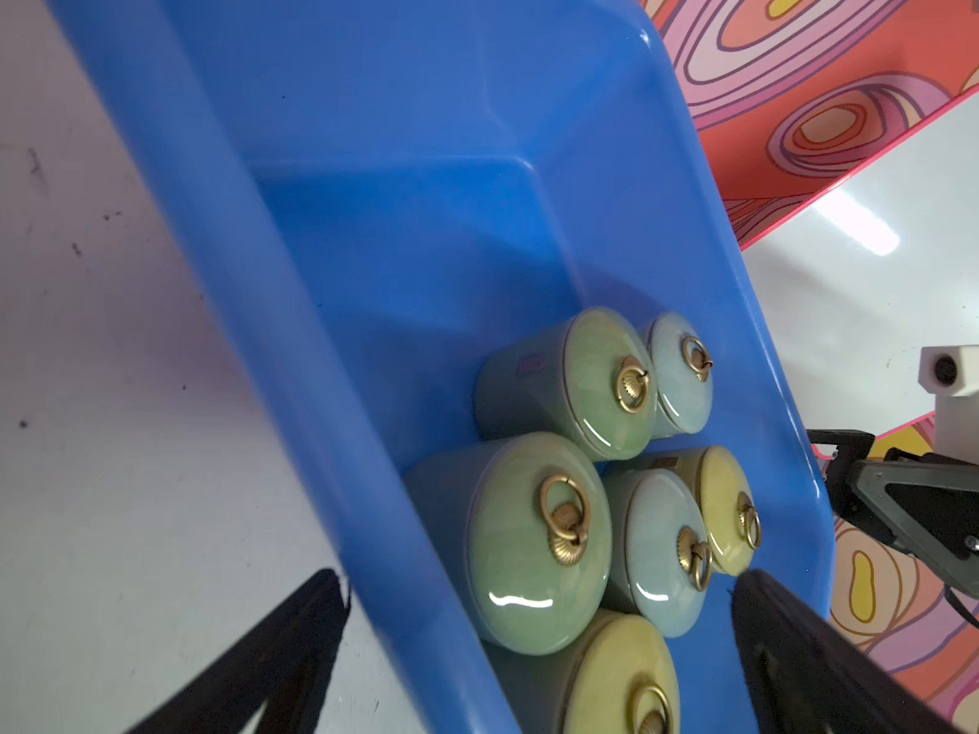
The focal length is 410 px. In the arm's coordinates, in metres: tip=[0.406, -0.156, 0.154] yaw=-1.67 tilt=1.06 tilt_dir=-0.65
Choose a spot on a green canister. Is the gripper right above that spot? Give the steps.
Green canister: pixel (521, 541)
Going straight down, the gripper lands at: (332, 563)
Offset right in the image ≈ 0.029 m
Offset up in the image ≈ 0.010 m
Image right, in the arm's axes = (cos(yaw), sin(yaw)) = (cos(-1.67), sin(-1.67)) = (-0.099, -0.995)
Image up, in the arm's axes = (-sin(yaw), cos(yaw)) = (0.995, -0.099)
Move = offset right · image right + offset up · image up = 0.029 · (-0.099, -0.995) + 0.010 · (0.995, -0.099) = (0.007, -0.030) m
Goal = tip + move = (0.406, -0.156) + (0.007, -0.030) = (0.413, -0.186) m
Distance to move = √(0.007² + (-0.030)²) = 0.031 m
Lined up (within 0.02 m)? 0.031 ≥ 0.02, so no
